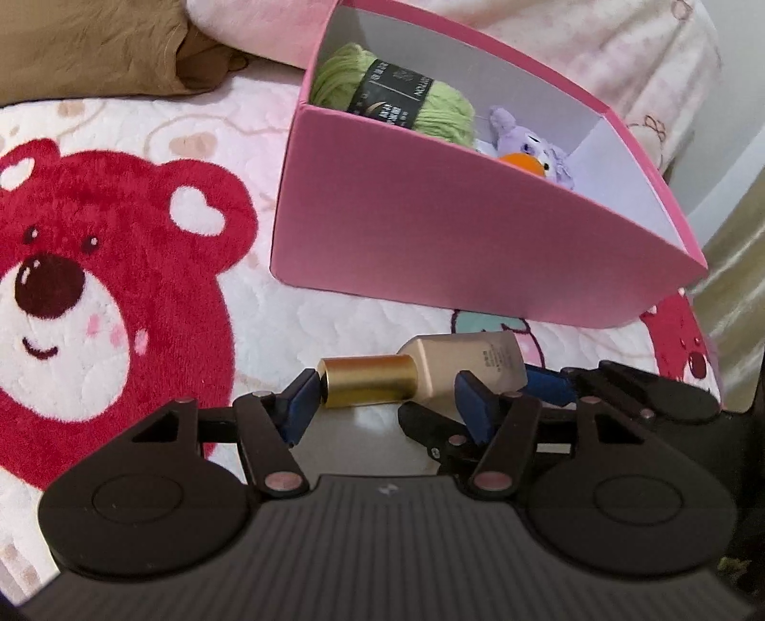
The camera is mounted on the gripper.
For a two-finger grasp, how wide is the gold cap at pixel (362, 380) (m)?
That'd be about 0.022 meters.
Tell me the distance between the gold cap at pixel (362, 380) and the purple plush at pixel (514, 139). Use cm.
Roughly 26.1 centimeters.
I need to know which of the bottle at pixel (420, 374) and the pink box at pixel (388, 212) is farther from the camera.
The bottle is the more distant one.
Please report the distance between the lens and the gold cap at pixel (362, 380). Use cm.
15.6 centimeters or so.
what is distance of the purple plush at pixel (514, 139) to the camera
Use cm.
That's 29.2 centimeters.
